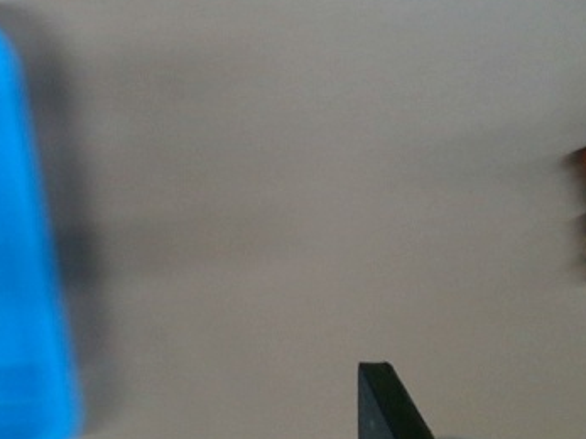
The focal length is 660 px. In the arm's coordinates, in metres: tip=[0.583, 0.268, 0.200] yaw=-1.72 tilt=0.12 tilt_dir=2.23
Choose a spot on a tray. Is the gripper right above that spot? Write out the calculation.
Tray: at (44, 238)
Spot straight below the gripper: (215, 172)
Gap right in the picture: about -0.089 m
Gap up in the picture: about -0.029 m
Picture right, in the arm's axes = (cos(yaw), sin(yaw)) = (cos(-1.72), sin(-1.72)) = (-0.149, -0.989)
Picture up, in the arm's axes = (-sin(yaw), cos(yaw)) = (0.989, -0.149)
Move = gap right * picture right + gap up * picture up = -0.089 * (-0.149, -0.989) + (-0.029) * (0.989, -0.149) = (-0.015, 0.092) m
Goal = tip + move = (0.583, 0.268) + (-0.015, 0.092) = (0.568, 0.360) m
Length of the move = sqrt((-0.015)^2 + 0.092^2) = 0.093 m
Lined up (within 0.02 m)? 0.093 >= 0.02, so no
